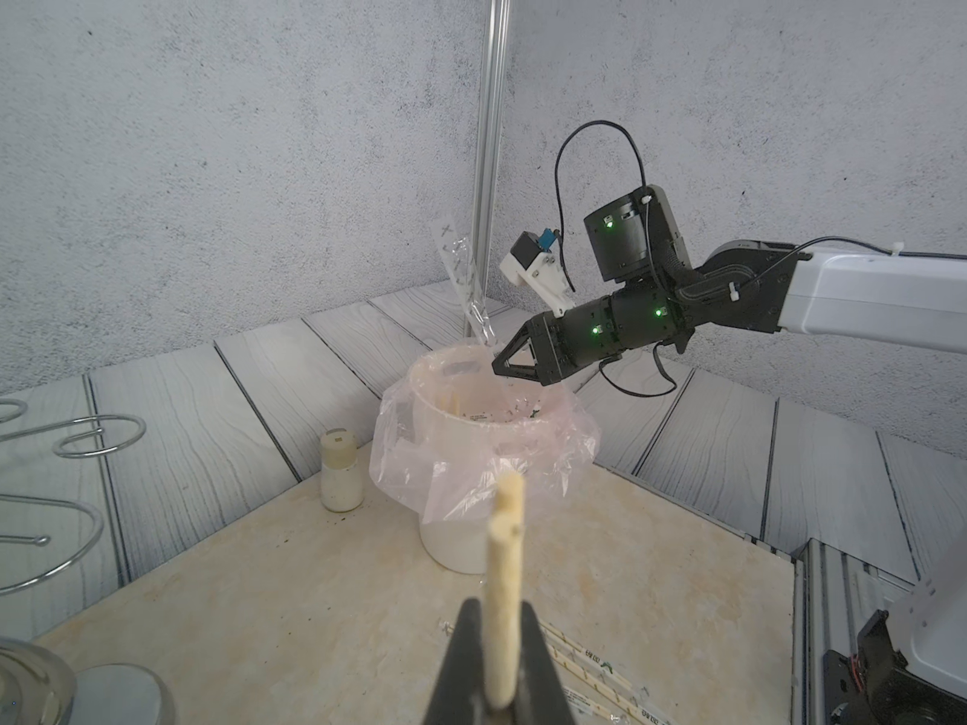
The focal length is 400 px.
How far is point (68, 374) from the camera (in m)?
0.400
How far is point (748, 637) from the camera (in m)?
0.519
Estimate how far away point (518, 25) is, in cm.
67.8
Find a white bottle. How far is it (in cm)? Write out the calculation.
Location: (340, 479)
Edge pixels: (339, 428), (342, 511)
Span in pixels = sqrt((342 - 339)^2 + (511 - 428)^2) = 83 px
Physical span ≈ 12.0 cm
Depth = focal length * physical span / span in pixels = 400 * 12.0 / 83 = 57.8 cm
